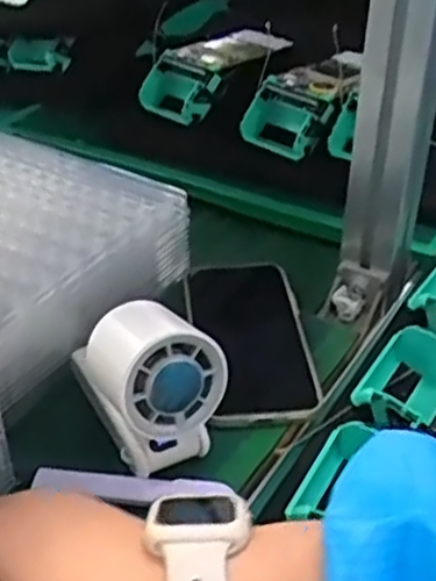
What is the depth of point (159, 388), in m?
0.403
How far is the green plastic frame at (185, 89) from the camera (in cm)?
76.2
